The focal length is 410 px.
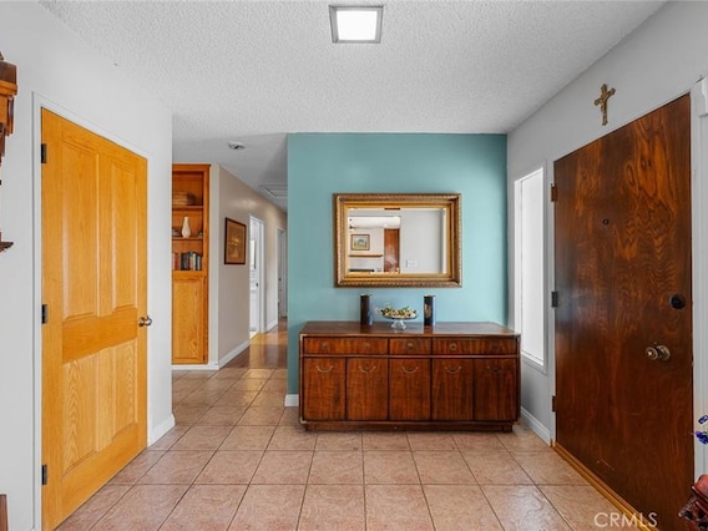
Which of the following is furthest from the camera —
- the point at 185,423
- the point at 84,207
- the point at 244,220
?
the point at 244,220

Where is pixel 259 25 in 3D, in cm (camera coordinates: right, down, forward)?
(-45, -116, 198)

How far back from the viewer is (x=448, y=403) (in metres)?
3.00

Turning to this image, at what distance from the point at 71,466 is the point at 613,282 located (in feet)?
9.65

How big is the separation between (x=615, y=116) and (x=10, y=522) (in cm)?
337

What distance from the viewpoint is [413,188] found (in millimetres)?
3597

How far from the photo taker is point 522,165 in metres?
3.27

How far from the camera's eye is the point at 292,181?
141 inches

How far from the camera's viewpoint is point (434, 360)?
9.87 ft

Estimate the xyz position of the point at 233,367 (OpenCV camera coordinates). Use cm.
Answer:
(-145, 123, 496)

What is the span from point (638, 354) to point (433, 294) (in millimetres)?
1770

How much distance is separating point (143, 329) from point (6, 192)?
4.16 ft

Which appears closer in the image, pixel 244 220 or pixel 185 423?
pixel 185 423

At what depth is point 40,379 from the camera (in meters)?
1.85

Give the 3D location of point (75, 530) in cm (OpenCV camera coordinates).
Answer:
(-132, 126, 196)

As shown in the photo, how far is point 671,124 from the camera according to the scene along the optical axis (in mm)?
1749

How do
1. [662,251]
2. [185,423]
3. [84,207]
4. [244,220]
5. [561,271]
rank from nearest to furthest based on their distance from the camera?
[662,251] < [84,207] < [561,271] < [185,423] < [244,220]

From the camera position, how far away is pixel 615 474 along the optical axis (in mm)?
2155

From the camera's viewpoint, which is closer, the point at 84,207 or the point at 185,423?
the point at 84,207

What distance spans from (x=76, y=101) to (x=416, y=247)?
2584 mm

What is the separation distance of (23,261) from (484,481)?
2592mm

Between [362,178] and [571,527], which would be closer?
[571,527]

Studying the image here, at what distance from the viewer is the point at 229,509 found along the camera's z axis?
212 cm
